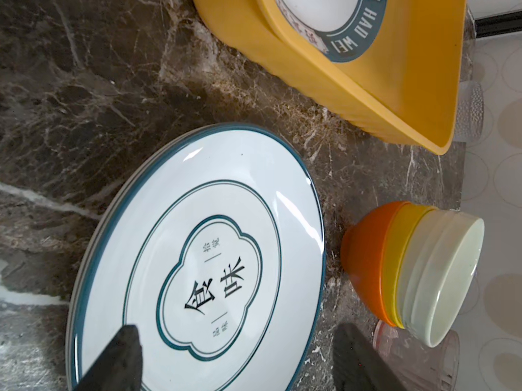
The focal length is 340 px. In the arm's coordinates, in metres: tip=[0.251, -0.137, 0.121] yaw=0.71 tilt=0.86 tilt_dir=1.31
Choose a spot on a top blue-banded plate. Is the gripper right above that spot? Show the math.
Top blue-banded plate: pixel (204, 263)
Where the gripper would land: (100, 267)
Gap right in the picture ≈ 0.072 m
Gap up in the picture ≈ -0.019 m
Picture right, in the arm's axes = (cos(yaw), sin(yaw)) = (cos(0.71), sin(0.71)) = (0.758, 0.652)
Picture up, in the arm's axes = (-sin(yaw), cos(yaw)) = (-0.652, 0.758)
Move = gap right * picture right + gap up * picture up = 0.072 * (0.758, 0.652) + (-0.019) * (-0.652, 0.758) = (0.067, 0.033) m
Goal = tip + move = (0.251, -0.137) + (0.067, 0.033) = (0.318, -0.104) m
Length of the move = sqrt(0.067^2 + 0.033^2) = 0.075 m
Lined up (within 0.02 m)? 0.075 >= 0.02, so no
